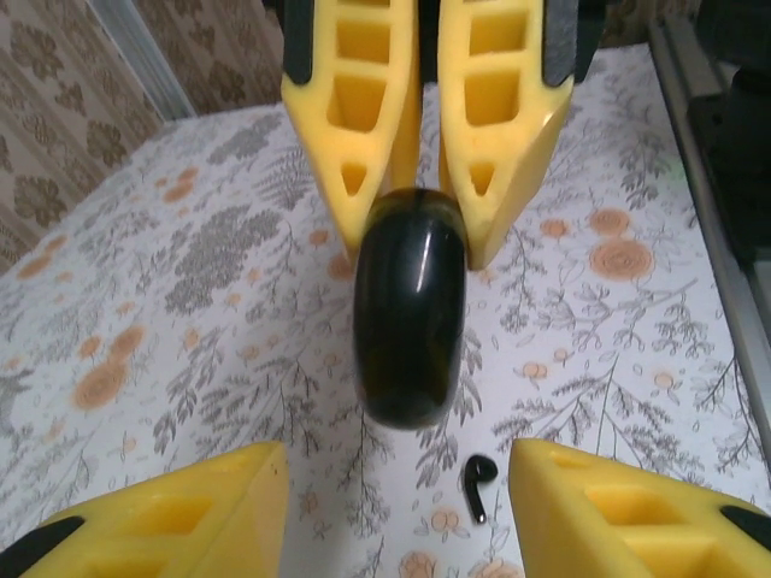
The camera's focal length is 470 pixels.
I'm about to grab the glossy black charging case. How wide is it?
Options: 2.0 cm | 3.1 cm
2.0 cm
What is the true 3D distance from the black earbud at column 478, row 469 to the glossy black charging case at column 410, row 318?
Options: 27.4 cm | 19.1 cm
19.1 cm
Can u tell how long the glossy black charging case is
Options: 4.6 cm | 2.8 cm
4.6 cm
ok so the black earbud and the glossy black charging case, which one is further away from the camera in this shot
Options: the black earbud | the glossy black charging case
the black earbud
